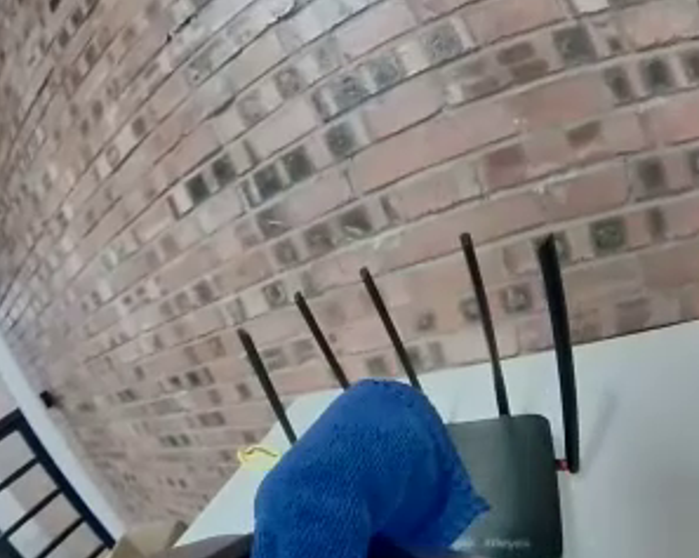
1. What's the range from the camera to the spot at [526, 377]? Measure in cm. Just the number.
48.4
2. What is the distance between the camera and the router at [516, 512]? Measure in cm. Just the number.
22.4
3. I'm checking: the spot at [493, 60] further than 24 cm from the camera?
Yes
